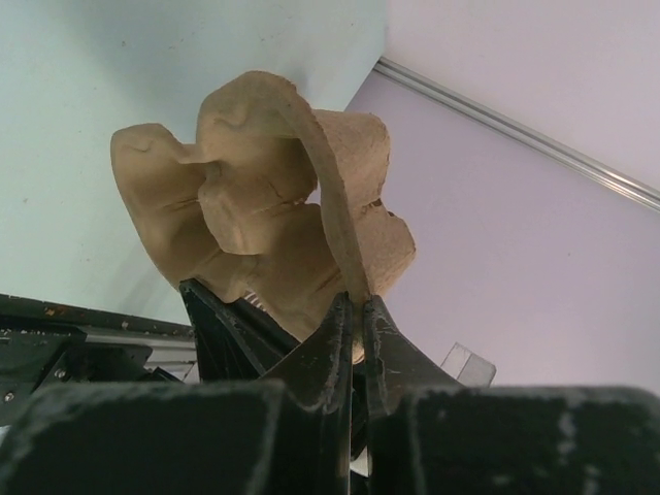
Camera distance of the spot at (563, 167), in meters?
That's 0.932 m.

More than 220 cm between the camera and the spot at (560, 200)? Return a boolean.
false

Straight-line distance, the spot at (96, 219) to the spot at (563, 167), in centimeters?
Close to 89.1 cm.

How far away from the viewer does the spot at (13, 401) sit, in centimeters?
I'd say 51.2 cm.

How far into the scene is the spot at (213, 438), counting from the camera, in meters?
That's 0.032 m.

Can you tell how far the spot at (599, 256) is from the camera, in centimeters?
Close to 88.3 cm.

